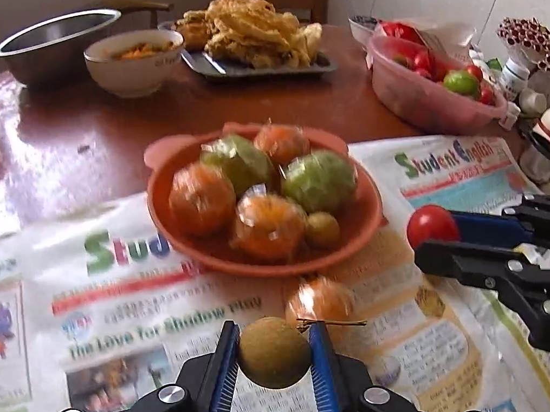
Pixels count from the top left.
> Once the picture is given a quarter turn to the left, is the small brown round fruit at (273, 351) positioned higher or lower than the red tomato at (430, 221)?
Options: higher | lower
lower
> Which way should the red tomato at (430, 221) slide to get farther from the centre of the photo, right or left?
Options: left | right
right
> If the picture were mirrored top-to-bottom, would the red tomato at (430, 221) then sit nearer the top edge than the small brown round fruit at (273, 351)?
Options: yes | no
no
